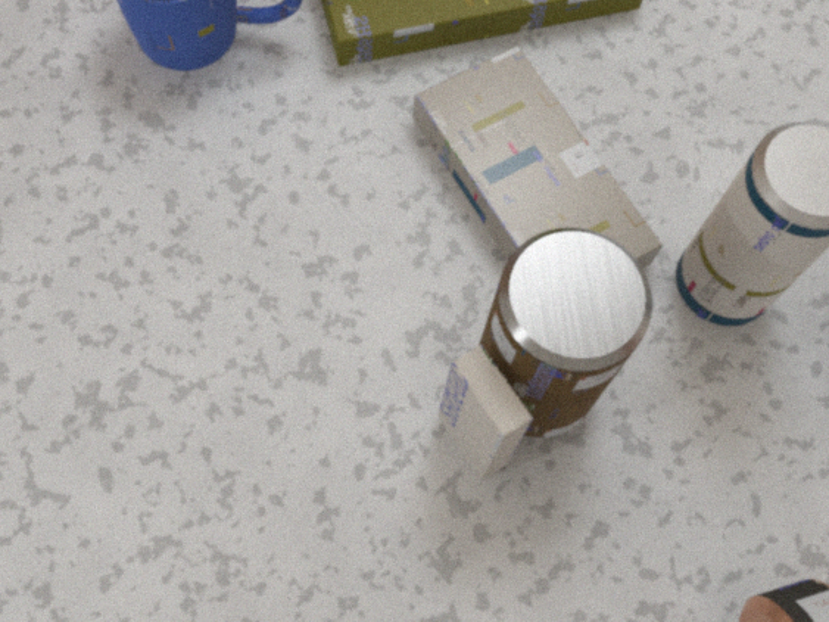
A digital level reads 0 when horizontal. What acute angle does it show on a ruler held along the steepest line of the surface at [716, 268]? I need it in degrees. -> 90
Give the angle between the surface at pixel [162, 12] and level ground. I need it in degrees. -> 89
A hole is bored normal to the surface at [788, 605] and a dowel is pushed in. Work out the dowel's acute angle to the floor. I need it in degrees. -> 34
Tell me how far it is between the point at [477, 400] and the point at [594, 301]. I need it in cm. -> 7
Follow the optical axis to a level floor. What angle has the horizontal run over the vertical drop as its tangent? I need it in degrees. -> 21
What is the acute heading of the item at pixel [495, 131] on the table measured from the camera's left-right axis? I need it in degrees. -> 60
